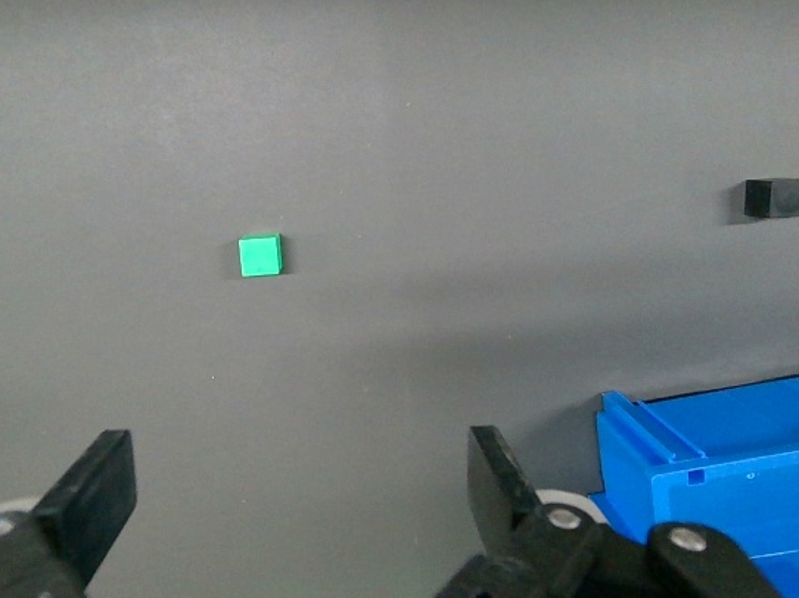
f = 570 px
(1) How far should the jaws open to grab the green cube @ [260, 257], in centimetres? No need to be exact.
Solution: 4 centimetres
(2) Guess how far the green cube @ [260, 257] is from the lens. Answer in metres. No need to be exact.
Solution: 0.54 metres
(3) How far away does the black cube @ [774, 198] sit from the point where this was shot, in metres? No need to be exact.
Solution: 0.55 metres
